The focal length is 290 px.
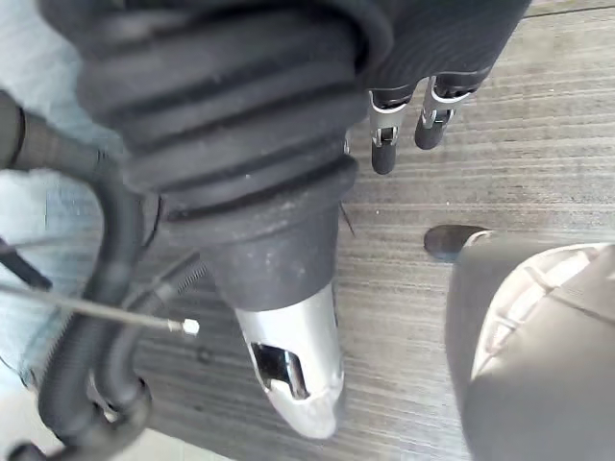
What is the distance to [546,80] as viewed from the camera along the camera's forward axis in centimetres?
53.0

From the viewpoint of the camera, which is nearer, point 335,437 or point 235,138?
point 235,138

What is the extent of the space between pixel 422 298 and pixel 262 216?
2.008 ft

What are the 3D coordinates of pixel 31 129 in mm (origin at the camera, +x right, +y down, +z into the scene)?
(-299, -125, 315)

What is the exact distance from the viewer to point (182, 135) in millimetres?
50

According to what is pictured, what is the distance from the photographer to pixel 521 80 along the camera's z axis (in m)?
0.541

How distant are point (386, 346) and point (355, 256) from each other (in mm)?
203

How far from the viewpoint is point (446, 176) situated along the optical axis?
57.5 centimetres

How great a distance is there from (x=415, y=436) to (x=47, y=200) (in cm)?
134.2

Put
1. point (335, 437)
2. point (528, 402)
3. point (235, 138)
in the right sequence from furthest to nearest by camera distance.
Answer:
point (335, 437)
point (528, 402)
point (235, 138)

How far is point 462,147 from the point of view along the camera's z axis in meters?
0.568

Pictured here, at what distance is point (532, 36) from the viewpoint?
53.4cm

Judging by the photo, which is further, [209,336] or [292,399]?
[209,336]

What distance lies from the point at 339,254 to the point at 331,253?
0.569 m

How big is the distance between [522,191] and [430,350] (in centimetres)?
35.5

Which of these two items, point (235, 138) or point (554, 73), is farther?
point (554, 73)

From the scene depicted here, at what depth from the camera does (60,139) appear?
33.9cm

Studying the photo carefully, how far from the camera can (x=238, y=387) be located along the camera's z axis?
0.726 meters

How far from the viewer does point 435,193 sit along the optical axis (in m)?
0.581

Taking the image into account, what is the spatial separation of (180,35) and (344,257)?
24.04 inches

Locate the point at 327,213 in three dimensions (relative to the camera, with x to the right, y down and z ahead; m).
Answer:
(0.006, -0.007, 0.067)

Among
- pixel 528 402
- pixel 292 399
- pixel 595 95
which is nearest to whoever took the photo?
pixel 292 399

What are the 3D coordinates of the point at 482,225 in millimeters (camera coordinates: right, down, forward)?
(350, -33, 560)
